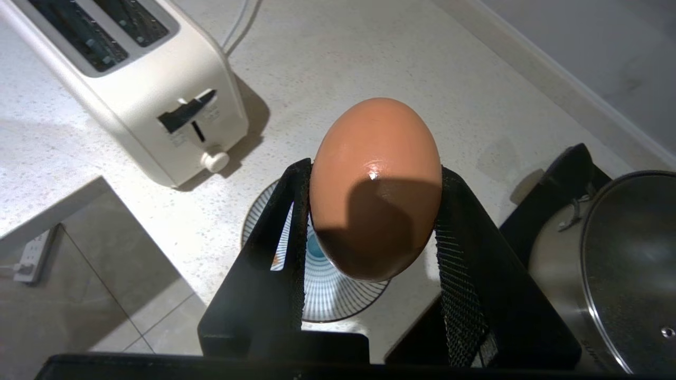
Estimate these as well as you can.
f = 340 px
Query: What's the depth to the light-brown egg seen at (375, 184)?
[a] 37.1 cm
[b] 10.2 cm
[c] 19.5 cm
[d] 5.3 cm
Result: [b] 10.2 cm
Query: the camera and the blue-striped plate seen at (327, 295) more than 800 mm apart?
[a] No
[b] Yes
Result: [a] No
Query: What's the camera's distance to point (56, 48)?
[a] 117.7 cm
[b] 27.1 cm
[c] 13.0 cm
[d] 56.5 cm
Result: [b] 27.1 cm
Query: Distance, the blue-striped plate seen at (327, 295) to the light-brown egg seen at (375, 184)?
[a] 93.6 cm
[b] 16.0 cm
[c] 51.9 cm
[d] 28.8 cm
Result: [d] 28.8 cm
